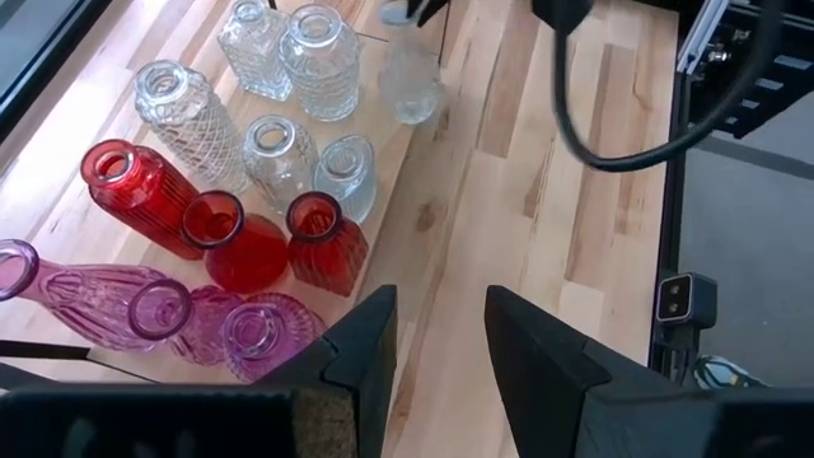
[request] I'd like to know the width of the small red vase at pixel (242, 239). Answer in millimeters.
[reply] 58
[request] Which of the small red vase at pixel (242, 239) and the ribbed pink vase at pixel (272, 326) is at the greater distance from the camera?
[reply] small red vase
